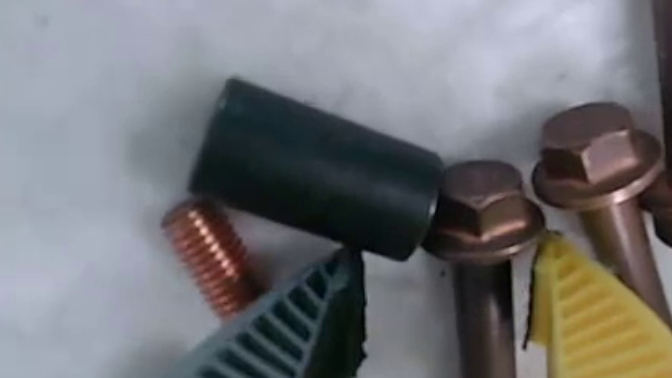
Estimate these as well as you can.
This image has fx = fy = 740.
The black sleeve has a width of 1.9 cm.
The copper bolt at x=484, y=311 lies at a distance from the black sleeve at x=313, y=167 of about 4.1 cm.
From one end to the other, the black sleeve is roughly 3.6 cm.
